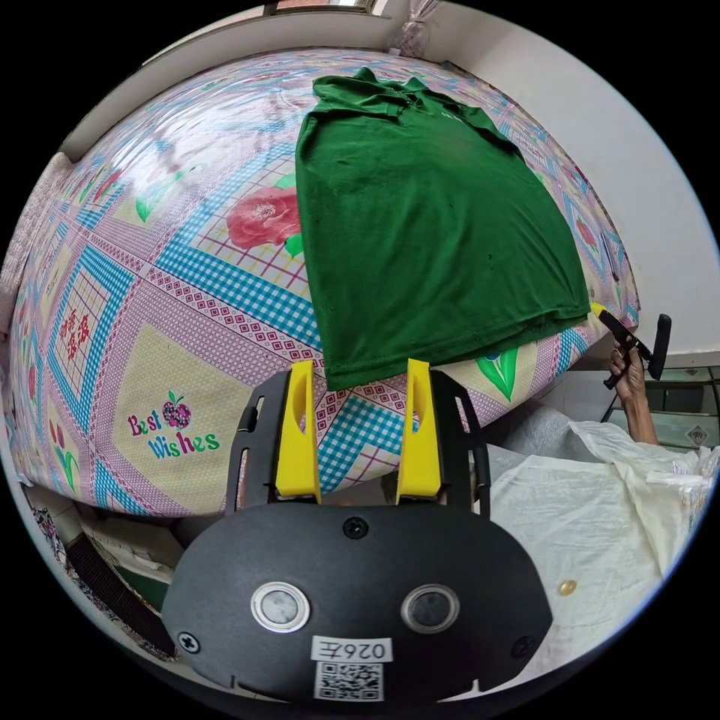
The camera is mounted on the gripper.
<question>Please tell me the depth of point (310, 284) as seen from the camera. Use centimeters. Round it.</question>
<answer>17</answer>
<question>I want to know how far point (209, 258) is from the camera. Use centimeters. Round it.</question>
<answer>15</answer>
<question>Which is closest to the camera between point (316, 190) and point (464, 209)?</question>
<answer>point (316, 190)</answer>
<question>Estimate the camera's range to point (388, 220). Use centimeters. Round it.</question>
<answer>18</answer>
<question>Seen from the camera, which is farther off, point (528, 275) or point (366, 415)?</question>
<answer>point (528, 275)</answer>
<question>Estimate, in the real 3D scene, the distance from point (464, 209) to point (316, 190). Use centimeters. Round it.</question>
<answer>18</answer>
